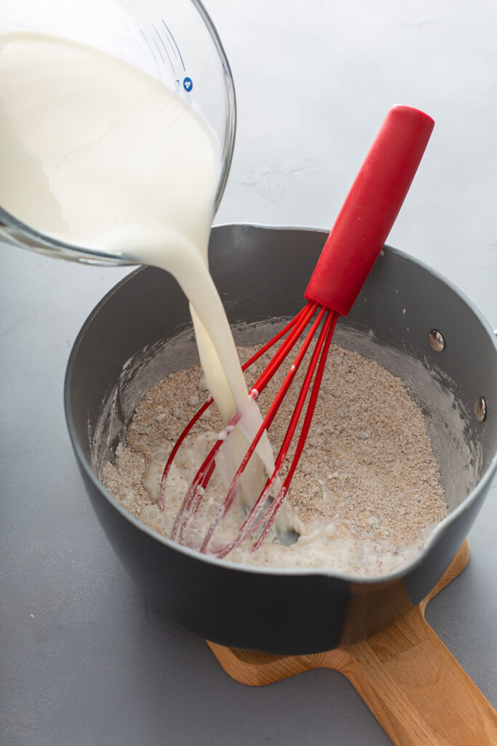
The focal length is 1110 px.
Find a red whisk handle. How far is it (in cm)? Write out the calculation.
Location: (370, 209)
Edges: (325, 306), (416, 109)
Size in pixels = sqrt((416 - 325)^2 + (306 - 109)^2) = 217 px
Physical size: about 9.6 cm
Distance = focal length * physical size / size in pixels = 1110 * 9.6 / 217 = 49.1 cm
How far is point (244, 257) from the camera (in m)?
0.535
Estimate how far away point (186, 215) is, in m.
0.446
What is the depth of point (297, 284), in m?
0.547
